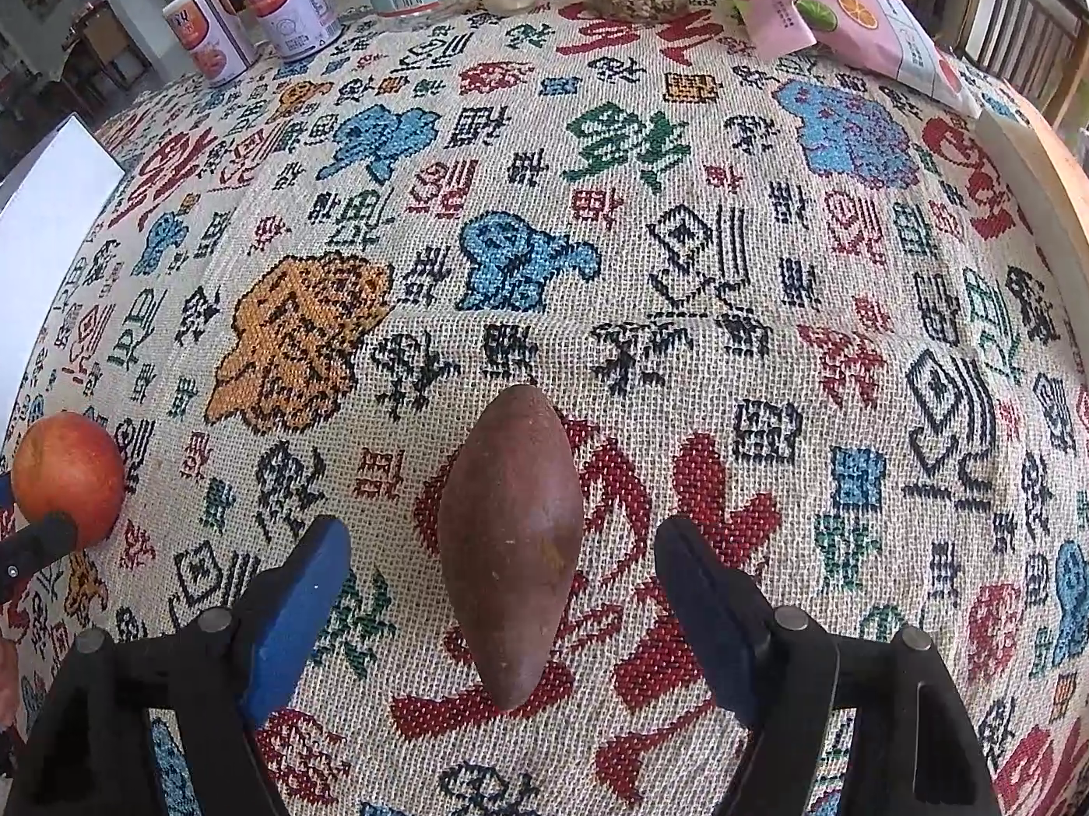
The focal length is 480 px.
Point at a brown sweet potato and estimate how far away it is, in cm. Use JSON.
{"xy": [512, 544], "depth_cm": 11.2}
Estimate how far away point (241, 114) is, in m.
0.311
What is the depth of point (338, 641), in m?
0.142
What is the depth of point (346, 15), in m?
0.361
